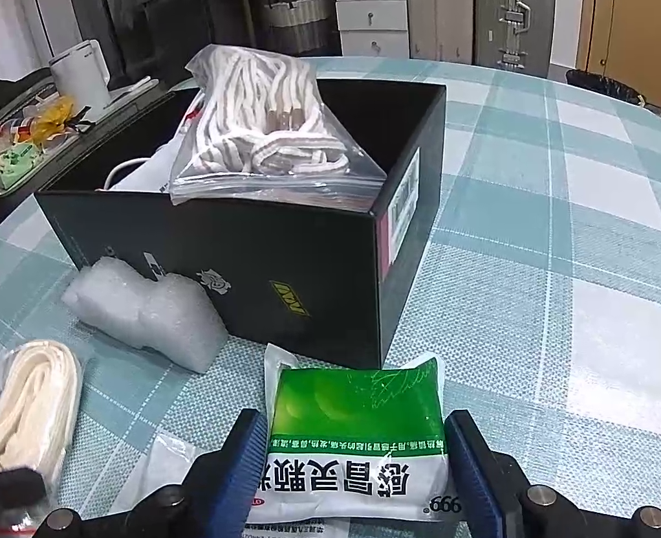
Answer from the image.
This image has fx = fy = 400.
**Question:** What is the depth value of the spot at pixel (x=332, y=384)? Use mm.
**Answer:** Approximately 124 mm

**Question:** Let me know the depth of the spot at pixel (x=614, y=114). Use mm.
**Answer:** Approximately 336 mm

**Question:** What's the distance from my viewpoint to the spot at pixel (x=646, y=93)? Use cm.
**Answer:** Approximately 155.6 cm

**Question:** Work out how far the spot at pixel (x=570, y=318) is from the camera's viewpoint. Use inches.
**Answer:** Approximately 6.1 in

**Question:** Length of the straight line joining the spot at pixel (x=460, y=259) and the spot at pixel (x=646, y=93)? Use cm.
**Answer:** Approximately 241.3 cm

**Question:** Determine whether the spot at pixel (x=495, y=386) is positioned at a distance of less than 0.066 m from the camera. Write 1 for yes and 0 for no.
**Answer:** 0

